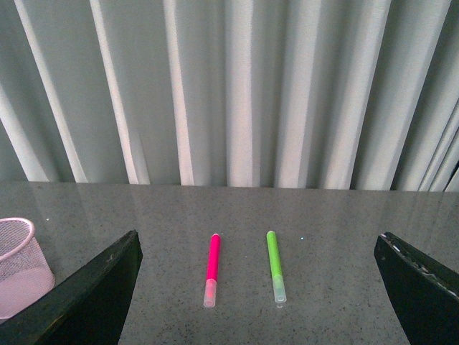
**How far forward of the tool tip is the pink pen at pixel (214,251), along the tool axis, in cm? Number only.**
26.2

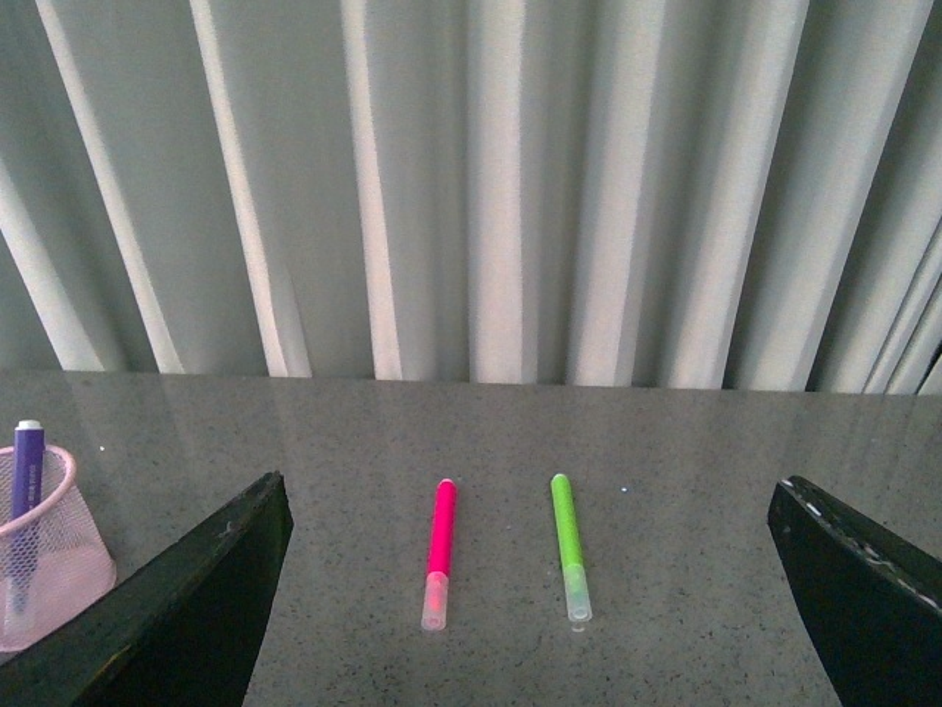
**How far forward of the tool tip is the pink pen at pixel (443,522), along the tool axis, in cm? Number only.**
25.4

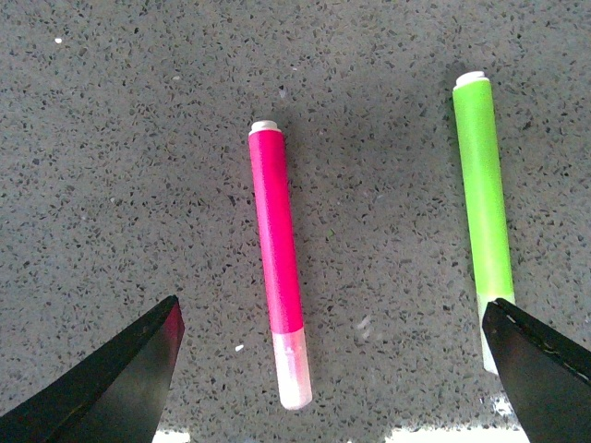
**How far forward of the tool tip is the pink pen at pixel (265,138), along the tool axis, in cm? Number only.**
8.4

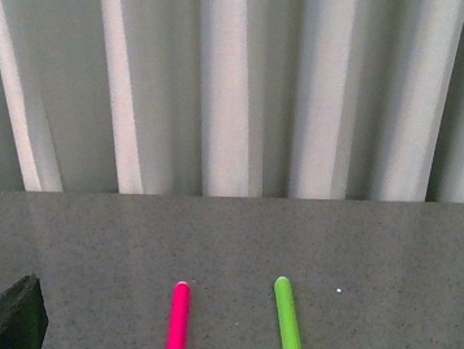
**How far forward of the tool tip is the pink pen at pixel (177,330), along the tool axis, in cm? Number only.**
24.0

